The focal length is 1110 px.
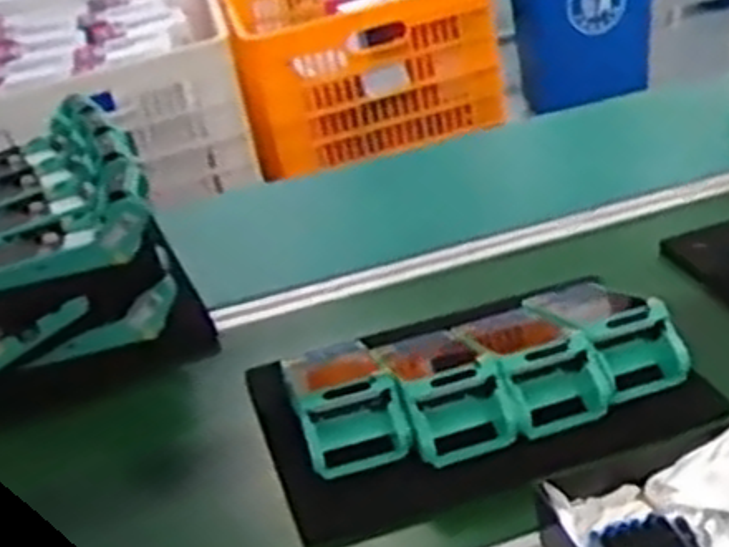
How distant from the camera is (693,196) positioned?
1211mm

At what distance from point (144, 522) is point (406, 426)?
205 millimetres

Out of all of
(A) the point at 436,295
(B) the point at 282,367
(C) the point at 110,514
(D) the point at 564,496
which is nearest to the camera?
(D) the point at 564,496

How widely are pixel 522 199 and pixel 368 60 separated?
22.90 inches

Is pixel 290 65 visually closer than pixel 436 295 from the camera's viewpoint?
No

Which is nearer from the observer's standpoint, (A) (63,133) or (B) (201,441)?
(B) (201,441)

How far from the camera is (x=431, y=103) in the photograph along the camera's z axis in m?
2.016

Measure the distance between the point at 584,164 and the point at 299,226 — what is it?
1.271 feet

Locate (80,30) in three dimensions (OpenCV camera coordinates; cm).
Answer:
(-50.8, -43.5, 204.0)

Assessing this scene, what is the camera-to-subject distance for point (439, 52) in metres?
1.955

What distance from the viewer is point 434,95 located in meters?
2.011

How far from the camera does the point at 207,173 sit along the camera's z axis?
176.4cm

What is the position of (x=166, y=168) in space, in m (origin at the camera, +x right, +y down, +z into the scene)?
(-0.303, -0.161, 1.731)

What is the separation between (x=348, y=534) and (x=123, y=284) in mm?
352

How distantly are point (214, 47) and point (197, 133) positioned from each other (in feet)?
0.461

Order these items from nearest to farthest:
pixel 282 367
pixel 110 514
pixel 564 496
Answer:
pixel 564 496
pixel 110 514
pixel 282 367

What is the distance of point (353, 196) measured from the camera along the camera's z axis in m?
1.376

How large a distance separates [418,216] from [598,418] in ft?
2.024

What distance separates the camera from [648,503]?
71.8 centimetres

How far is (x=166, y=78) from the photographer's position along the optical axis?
171.3cm

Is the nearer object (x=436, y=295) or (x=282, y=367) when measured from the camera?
(x=282, y=367)

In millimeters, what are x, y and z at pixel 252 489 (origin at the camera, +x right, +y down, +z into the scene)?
(-84, 163, 836)

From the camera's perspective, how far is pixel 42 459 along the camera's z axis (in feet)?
2.930
